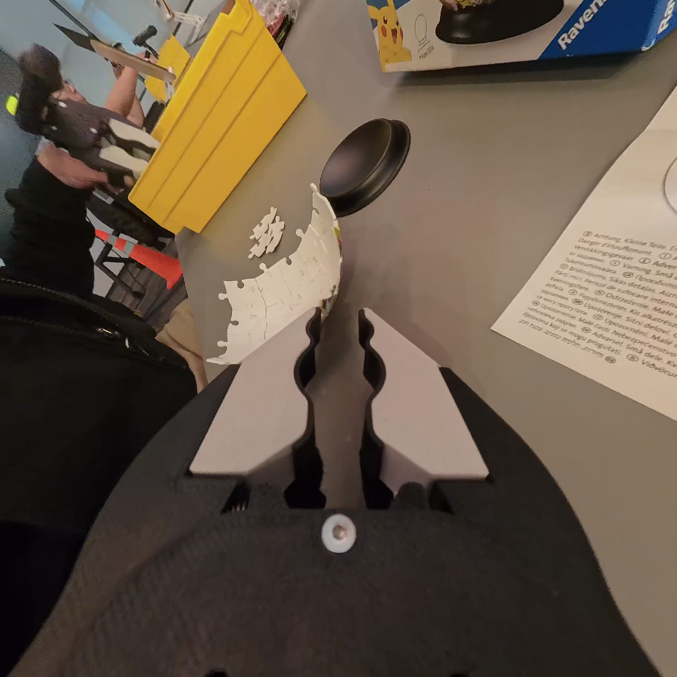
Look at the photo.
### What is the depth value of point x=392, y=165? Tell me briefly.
The range from the camera to point x=392, y=165 is 8.4 in.

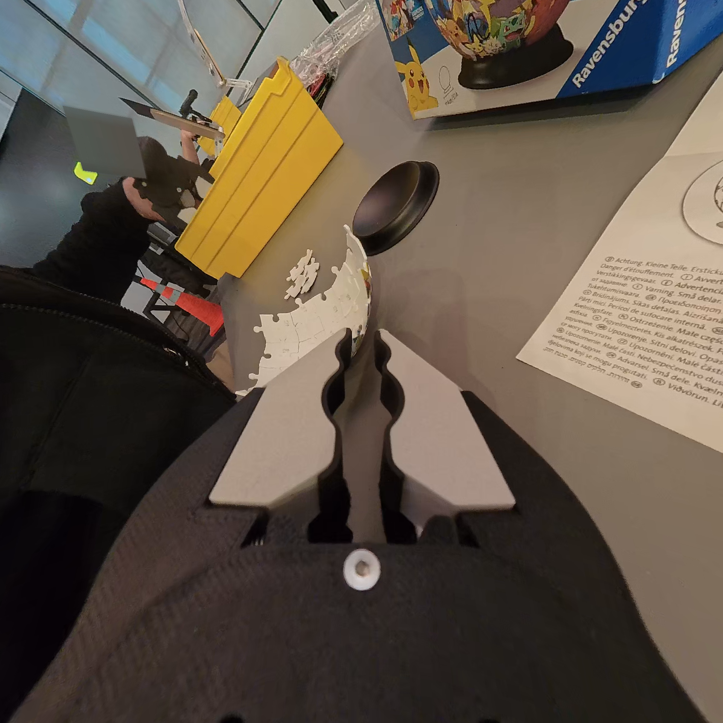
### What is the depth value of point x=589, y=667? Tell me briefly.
The range from the camera to point x=589, y=667 is 1.6 in.

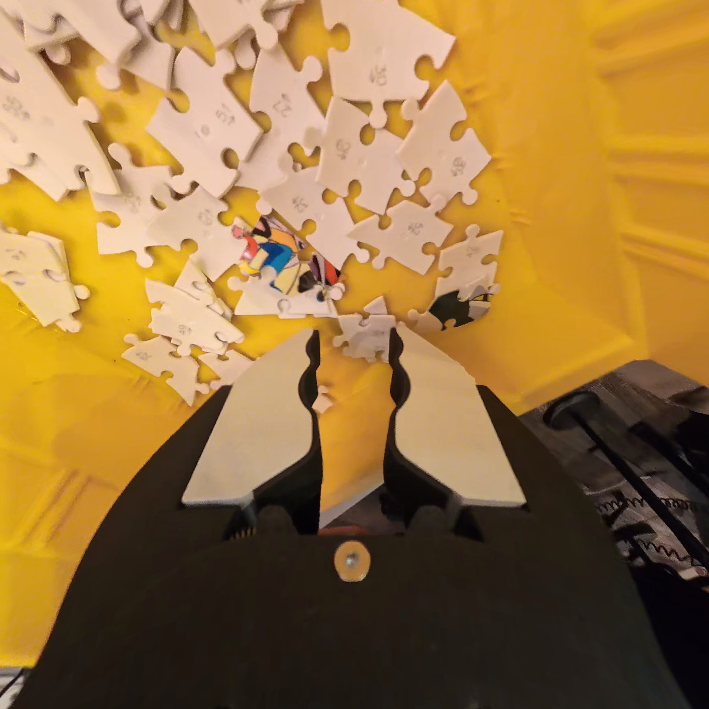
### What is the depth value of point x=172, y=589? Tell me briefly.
The range from the camera to point x=172, y=589 is 1.8 in.

